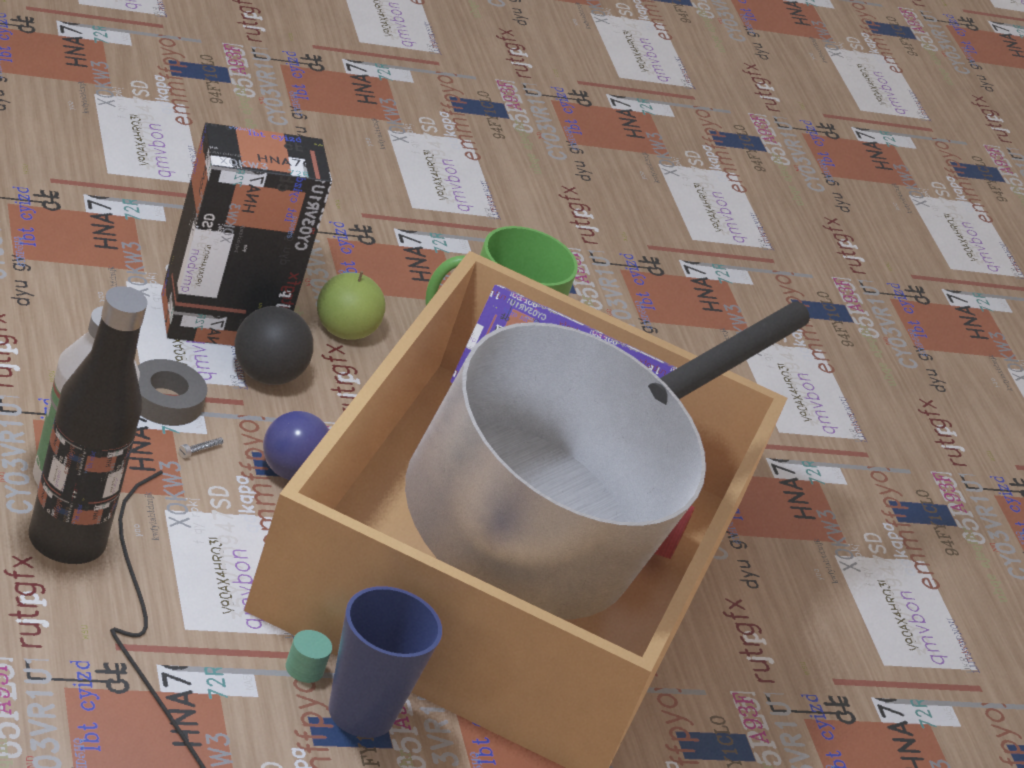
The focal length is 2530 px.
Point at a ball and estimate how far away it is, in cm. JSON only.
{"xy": [292, 441], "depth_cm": 202.0}
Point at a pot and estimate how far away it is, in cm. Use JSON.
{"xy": [571, 453], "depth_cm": 201.7}
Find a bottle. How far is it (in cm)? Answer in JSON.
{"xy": [92, 439], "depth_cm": 183.3}
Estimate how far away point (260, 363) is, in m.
2.107
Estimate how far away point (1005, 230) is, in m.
2.726
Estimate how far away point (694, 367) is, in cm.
196.8
